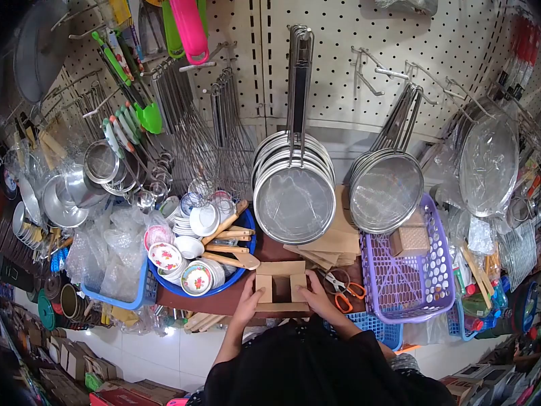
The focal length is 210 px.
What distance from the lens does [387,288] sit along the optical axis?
57.6cm

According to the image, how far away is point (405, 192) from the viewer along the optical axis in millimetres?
446

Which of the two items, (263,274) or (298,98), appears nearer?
(298,98)

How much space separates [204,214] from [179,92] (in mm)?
298

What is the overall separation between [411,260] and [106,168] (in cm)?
98.5

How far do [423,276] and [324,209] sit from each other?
0.541m

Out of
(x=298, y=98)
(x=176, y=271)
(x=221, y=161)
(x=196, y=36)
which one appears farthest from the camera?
(x=221, y=161)

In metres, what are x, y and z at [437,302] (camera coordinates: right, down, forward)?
(0.547, 0.329, 0.461)

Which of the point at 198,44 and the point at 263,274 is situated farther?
the point at 263,274

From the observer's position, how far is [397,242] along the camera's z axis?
61.0 centimetres

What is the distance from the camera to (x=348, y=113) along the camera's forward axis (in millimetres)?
417

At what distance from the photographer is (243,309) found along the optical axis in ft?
1.476

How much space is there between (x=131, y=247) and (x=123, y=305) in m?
0.199

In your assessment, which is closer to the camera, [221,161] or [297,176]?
[297,176]

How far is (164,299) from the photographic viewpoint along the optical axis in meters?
0.592

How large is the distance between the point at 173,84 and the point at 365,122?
16.43 inches

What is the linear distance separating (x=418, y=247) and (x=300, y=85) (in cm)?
63.6

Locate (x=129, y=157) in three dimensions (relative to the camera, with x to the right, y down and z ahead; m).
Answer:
(-0.321, -0.103, 0.385)

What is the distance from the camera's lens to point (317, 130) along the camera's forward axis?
52.2cm

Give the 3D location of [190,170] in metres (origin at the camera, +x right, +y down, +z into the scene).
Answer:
(-0.230, -0.092, 0.564)

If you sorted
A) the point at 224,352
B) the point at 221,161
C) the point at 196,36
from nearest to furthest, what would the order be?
the point at 196,36 < the point at 224,352 < the point at 221,161

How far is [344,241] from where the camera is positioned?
525mm

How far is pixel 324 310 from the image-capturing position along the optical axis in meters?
0.439
